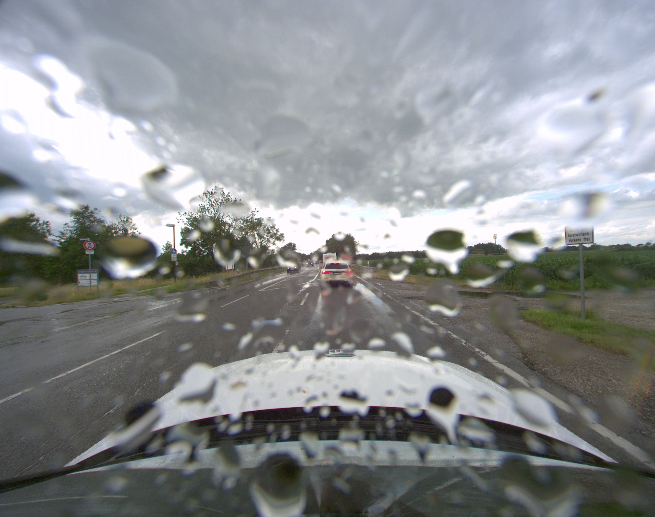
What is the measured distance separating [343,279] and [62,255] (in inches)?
1556

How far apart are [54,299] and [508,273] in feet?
92.5

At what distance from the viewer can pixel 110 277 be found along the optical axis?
3388 centimetres

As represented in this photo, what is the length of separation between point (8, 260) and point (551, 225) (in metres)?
55.6

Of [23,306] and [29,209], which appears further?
[29,209]

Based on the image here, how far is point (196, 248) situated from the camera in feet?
178

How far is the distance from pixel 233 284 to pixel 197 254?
3837 centimetres

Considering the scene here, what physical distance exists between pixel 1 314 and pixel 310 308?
13.2 metres

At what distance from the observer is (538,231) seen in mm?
5907

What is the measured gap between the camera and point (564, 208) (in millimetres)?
5895

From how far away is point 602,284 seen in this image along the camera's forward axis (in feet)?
46.5

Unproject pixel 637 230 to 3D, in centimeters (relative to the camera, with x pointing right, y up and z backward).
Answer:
(616, 53, -494)

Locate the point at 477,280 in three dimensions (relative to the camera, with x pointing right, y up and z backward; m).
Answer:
(10.27, -1.61, -17.35)

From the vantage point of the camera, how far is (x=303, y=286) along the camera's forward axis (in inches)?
580

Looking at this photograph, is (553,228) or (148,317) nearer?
(553,228)

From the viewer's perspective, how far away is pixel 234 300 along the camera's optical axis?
1035 cm

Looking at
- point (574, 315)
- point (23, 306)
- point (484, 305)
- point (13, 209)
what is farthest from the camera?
point (13, 209)

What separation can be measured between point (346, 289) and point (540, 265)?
12.1 m

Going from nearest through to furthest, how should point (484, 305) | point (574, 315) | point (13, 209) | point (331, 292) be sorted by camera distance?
point (574, 315), point (484, 305), point (331, 292), point (13, 209)

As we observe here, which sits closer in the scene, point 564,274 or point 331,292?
point 331,292

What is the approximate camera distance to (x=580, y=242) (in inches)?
215

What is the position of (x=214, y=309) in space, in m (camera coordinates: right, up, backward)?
(-3.91, -1.72, -8.18)

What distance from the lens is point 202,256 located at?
166 ft
